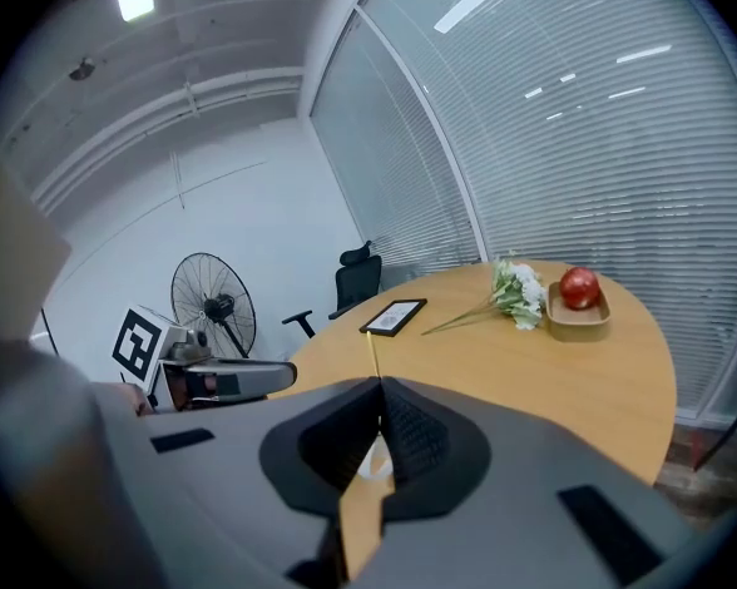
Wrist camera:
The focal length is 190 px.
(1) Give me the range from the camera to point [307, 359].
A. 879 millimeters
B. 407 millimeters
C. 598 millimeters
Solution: C. 598 millimeters
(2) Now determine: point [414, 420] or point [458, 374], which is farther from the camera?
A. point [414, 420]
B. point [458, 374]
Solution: B. point [458, 374]
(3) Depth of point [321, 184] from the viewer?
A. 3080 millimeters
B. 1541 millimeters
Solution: B. 1541 millimeters
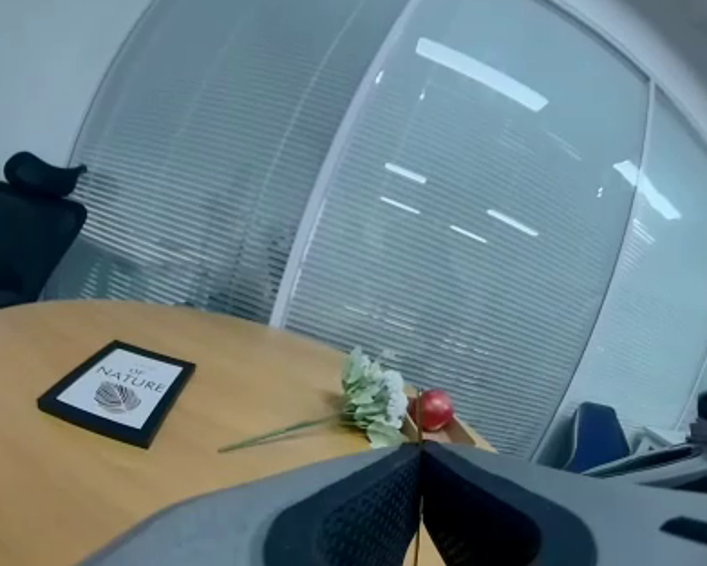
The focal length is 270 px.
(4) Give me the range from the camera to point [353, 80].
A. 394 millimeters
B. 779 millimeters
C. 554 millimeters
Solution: B. 779 millimeters
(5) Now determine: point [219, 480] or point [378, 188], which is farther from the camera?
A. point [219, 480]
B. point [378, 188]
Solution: B. point [378, 188]
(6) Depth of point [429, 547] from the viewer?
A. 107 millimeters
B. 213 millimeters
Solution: B. 213 millimeters
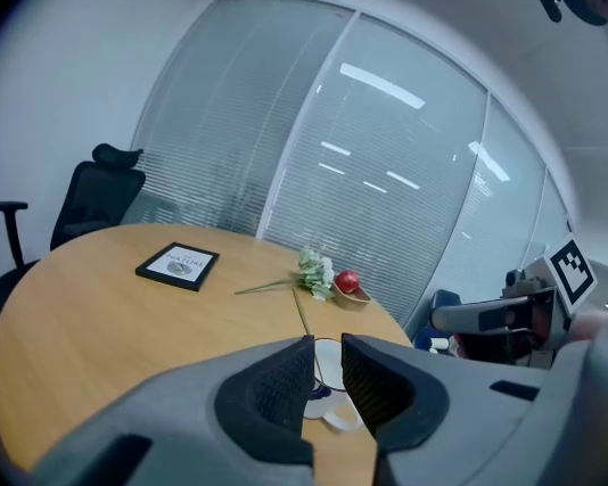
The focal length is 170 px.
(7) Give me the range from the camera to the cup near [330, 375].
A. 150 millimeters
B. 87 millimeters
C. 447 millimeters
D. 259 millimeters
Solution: A. 150 millimeters
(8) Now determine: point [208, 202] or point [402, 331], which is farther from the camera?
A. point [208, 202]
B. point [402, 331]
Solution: A. point [208, 202]
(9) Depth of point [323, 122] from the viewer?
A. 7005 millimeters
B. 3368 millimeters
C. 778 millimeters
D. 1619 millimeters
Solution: C. 778 millimeters
